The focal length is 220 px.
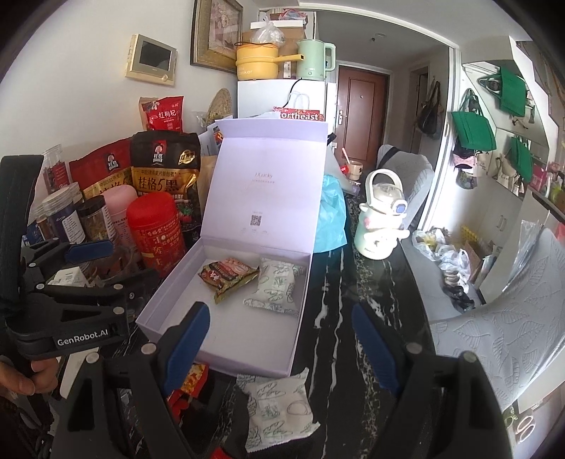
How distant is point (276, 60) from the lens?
31.05 inches

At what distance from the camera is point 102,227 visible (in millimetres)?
282

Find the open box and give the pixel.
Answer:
(299,317)

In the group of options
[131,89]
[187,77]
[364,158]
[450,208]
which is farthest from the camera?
[364,158]

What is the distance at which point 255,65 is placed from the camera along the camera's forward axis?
2.619 feet

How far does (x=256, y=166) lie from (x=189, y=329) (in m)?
0.37

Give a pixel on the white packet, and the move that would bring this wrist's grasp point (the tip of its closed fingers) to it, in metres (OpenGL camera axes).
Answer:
[279,406], offset (-0.002, -0.137, -0.057)

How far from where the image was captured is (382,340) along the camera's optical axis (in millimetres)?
76

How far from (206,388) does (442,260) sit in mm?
2023

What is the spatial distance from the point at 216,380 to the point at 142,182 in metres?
0.44

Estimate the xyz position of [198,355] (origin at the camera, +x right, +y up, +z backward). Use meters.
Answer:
(-0.102, -0.140, -0.236)

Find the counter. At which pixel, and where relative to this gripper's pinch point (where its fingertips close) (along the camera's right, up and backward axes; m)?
(338, 282), offset (0.113, -0.038, -0.276)

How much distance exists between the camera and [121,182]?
42.7 cm

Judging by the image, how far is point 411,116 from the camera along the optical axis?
2276 mm

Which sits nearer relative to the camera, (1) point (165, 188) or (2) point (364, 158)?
(1) point (165, 188)

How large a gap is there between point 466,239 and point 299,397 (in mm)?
2322

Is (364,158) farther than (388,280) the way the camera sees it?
Yes

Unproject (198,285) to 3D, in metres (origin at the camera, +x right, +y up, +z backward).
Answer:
(-0.151, -0.077, -0.380)

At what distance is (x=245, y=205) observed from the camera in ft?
1.32

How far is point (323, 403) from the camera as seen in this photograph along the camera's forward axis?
0.22 meters
